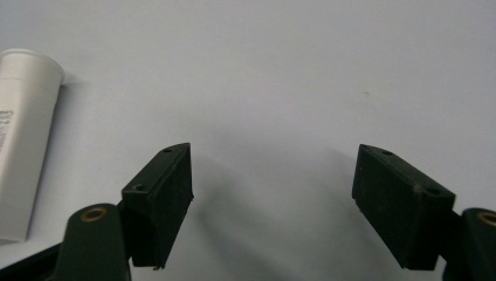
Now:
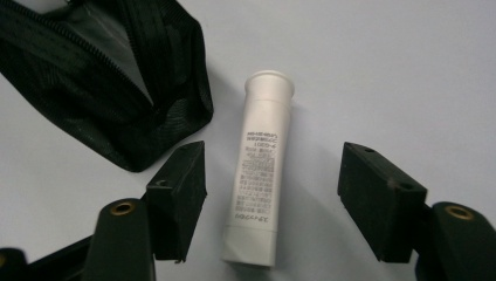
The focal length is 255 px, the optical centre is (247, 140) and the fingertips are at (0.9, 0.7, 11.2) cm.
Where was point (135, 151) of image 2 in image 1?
out of view
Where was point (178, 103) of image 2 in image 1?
out of view
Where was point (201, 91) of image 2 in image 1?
out of view
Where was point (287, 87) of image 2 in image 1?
[43, 66]
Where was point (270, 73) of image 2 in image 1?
[20, 51]
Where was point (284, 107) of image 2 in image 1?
[36, 86]
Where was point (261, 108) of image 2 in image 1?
[3, 88]
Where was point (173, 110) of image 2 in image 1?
out of view
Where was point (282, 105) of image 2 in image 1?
[30, 84]
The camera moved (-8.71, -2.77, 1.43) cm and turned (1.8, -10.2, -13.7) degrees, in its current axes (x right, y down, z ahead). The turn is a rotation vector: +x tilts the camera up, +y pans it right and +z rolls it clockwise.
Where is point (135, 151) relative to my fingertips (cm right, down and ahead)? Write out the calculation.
Match in image 1: out of view, so can't triangulate
Depth ≈ 11.8 cm
Right of the camera = (x - centre x) * depth / focal length = (135 - 247) * 11.8 / 255 = -5.2 cm
Down from the camera = (y - centre y) * depth / focal length = (151 - 140) * 11.8 / 255 = 0.5 cm
Offset = (right, down, depth) - fingertips = (-5.2, 0.5, 11.8) - (0.9, 0.7, 11.2) = (-6.1, -0.2, 0.6) cm
Between the fingers? no
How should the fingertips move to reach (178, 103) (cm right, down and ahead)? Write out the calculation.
Match in image 1: out of view, so can't triangulate
Depth ≈ 12.3 cm
Right of the camera = (x - centre x) * depth / focal length = (178 - 247) * 12.3 / 255 = -3.3 cm
Down from the camera = (y - centre y) * depth / focal length = (103 - 140) * 12.3 / 255 = -1.8 cm
Offset = (right, down, depth) - fingertips = (-3.3, -1.8, 12.3) - (0.9, 0.7, 11.2) = (-4.2, -2.5, 1.1) cm
Between the fingers? no
